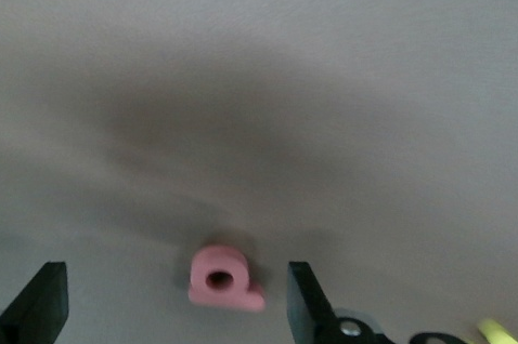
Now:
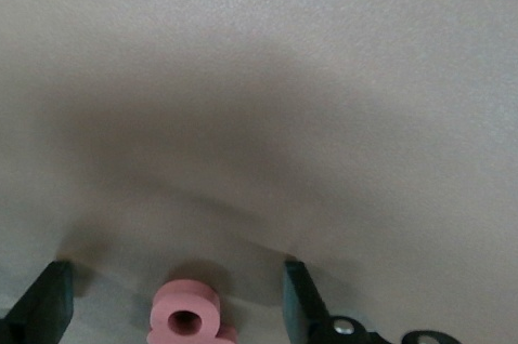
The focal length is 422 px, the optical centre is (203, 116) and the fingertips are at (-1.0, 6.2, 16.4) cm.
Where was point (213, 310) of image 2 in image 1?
[242, 270]
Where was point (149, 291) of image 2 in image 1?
[187, 254]
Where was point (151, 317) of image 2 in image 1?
[191, 276]
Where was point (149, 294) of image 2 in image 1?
[187, 257]
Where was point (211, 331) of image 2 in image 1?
[242, 287]
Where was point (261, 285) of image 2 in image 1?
[282, 248]
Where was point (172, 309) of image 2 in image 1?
[208, 270]
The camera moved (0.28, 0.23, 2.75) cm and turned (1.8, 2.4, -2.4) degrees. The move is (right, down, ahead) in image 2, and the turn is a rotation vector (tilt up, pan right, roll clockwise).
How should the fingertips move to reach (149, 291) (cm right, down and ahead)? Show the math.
Same point in image 1: (187, 254)
Lens distortion: small
Without the rotation = (187, 254) rotated by (-1.8, -2.4, 2.4) degrees = (163, 268)
Disparity in y = 268 - 291 = -23 px
Pixels from centre = 268 - 116 = 152 px
Depth = (focal length × move down - pixels from centre × move ahead) / disparity = (422 × 0.23 - 152 × 2.75) / (-23) = (97.06 - 418) / (-23) = -320.94 / (-23) = 14.0 cm
Right of the camera = (x - centre x) × depth / focal length = (149 - 203) × 14.0 / 422 = -1.8 cm
Down from the camera = (y - centre y) × depth / focal length = (291 - 116) × 14.0 / 422 = 5.8 cm
Offset = (right, down, depth) - fingertips = (-1.8, 5.8, 14.0) - (-1.0, 6.2, 16.4) = (-0.8, -0.4, -2.4) cm
Would the fingertips close on that exact spot? yes
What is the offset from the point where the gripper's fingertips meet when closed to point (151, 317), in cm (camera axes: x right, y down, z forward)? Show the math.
Same point in image 1: (191, 276)
Lens distortion: small
Without the rotation = (191, 276) rotated by (-1.8, -2.4, 2.4) degrees = (166, 291)
Disparity in y = 291 - 317 = -26 px
Pixels from centre = 291 - 116 = 175 px
Depth = (focal length × move down - pixels from centre × move ahead) / disparity = (422 × 0.23 - 175 × 2.75) / (-26) = (97.06 - 481.25) / (-26) = -384.19 / (-26) = 14.8 cm
Right of the camera = (x - centre x) × depth / focal length = (151 - 203) × 14.8 / 422 = -1.8 cm
Down from the camera = (y - centre y) × depth / focal length = (317 - 116) × 14.8 / 422 = 7.0 cm
Offset = (right, down, depth) - fingertips = (-1.8, 7.0, 14.8) - (-1.0, 6.2, 16.4) = (-0.8, 0.8, -1.6) cm
Would the fingertips close on that exact spot? yes
